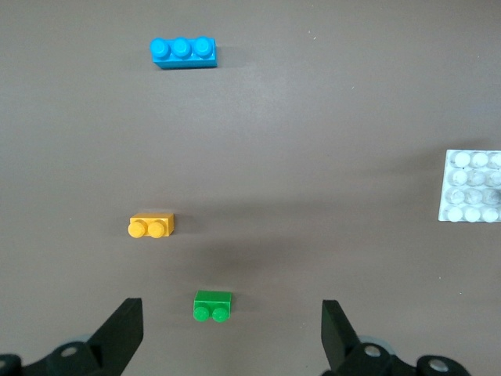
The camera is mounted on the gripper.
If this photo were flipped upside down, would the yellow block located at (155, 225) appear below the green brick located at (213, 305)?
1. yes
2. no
1
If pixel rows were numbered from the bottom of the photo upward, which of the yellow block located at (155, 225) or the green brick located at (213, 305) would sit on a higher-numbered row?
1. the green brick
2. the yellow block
2
